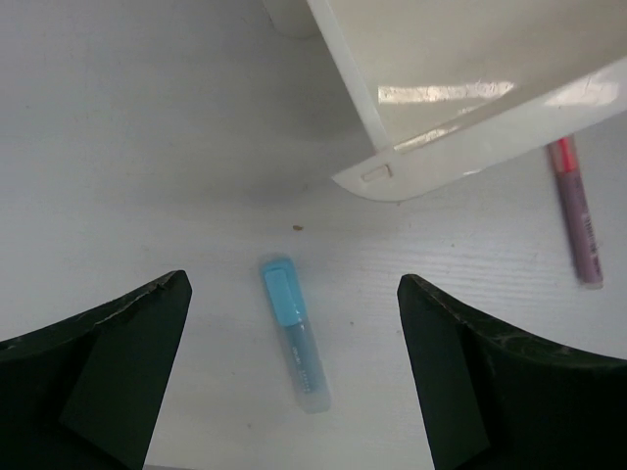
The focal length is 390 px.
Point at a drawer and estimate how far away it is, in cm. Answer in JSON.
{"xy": [470, 148], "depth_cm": 11.0}
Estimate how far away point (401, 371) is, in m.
0.282
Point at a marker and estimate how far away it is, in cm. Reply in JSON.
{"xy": [293, 348], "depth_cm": 27.7}
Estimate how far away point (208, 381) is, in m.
0.302
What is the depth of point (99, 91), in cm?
27.0
